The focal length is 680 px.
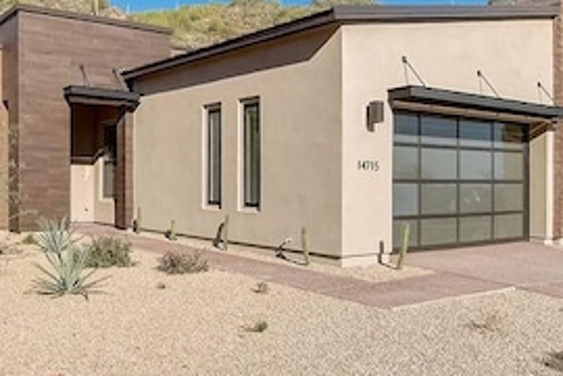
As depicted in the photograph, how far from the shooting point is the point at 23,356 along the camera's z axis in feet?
19.9

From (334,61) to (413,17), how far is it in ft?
6.04

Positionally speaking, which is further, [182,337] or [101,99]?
[101,99]

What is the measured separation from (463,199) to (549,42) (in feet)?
12.9

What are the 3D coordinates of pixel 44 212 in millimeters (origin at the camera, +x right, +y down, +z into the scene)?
(-5886, 607, 16273)

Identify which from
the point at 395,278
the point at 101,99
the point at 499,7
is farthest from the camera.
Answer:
the point at 101,99

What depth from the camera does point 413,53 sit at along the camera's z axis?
12380 mm

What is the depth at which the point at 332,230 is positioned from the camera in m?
11.6

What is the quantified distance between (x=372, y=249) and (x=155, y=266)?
146 inches

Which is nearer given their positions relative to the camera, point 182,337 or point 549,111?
point 182,337

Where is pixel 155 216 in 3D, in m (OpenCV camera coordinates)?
(-3.01, 0.66, 15.86)

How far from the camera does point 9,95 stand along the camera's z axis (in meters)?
16.3

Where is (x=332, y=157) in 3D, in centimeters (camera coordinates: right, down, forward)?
(81, -52, 1150)

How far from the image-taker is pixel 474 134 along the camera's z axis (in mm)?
14128

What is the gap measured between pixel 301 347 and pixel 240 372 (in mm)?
1036

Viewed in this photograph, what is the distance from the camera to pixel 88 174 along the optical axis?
18.7 m

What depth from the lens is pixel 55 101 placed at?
1633 cm

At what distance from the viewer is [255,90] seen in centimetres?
1305

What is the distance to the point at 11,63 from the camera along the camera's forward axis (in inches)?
638

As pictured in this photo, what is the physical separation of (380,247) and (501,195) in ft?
13.2

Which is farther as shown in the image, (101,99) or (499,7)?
(101,99)

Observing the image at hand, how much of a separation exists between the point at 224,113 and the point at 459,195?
4.87m

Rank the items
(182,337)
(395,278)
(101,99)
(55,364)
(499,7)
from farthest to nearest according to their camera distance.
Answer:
(101,99), (499,7), (395,278), (182,337), (55,364)
